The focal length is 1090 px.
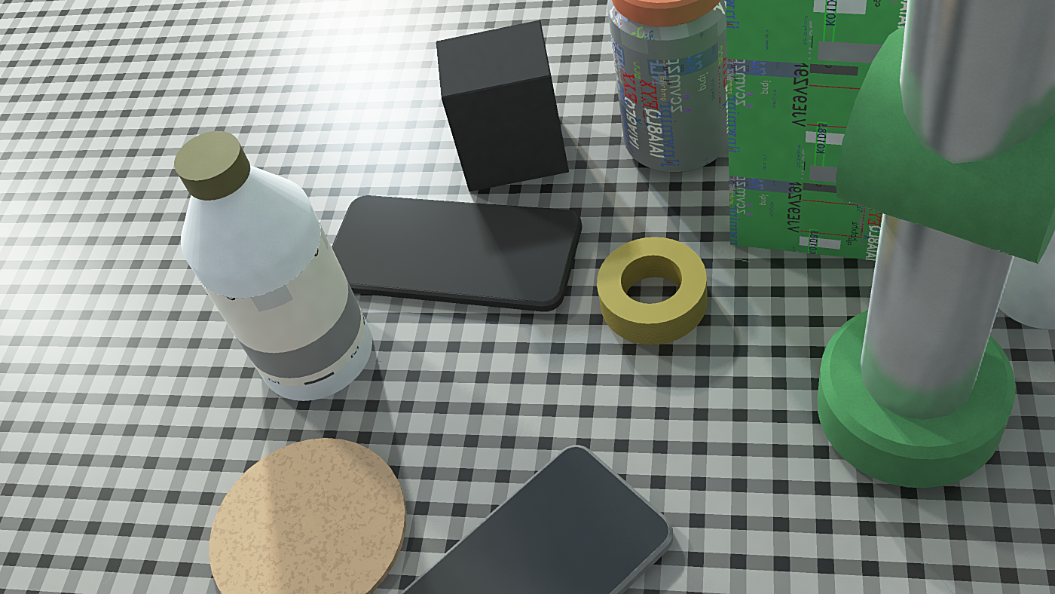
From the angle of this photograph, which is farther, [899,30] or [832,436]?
[832,436]

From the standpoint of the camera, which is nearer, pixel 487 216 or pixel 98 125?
pixel 487 216

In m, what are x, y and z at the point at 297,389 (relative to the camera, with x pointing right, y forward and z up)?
(-0.121, 0.572, -0.049)

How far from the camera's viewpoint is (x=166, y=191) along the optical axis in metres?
0.70

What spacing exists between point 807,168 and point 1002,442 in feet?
0.52

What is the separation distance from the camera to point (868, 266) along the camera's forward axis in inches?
22.67

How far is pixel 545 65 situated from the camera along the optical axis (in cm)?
59.6

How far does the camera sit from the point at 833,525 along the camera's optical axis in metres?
0.49

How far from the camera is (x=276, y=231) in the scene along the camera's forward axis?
0.50m

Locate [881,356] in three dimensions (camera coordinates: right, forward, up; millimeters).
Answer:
(150, 462, -25)

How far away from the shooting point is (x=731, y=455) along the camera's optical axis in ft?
1.71

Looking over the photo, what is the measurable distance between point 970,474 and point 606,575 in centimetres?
17.1

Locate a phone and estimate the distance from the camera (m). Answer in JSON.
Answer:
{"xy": [458, 252], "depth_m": 0.616}

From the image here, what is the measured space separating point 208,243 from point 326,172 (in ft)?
0.65

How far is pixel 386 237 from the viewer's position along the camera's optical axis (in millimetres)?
632

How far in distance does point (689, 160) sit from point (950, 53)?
308 mm

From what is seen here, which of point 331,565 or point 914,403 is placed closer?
point 914,403

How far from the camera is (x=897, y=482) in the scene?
19.42 inches
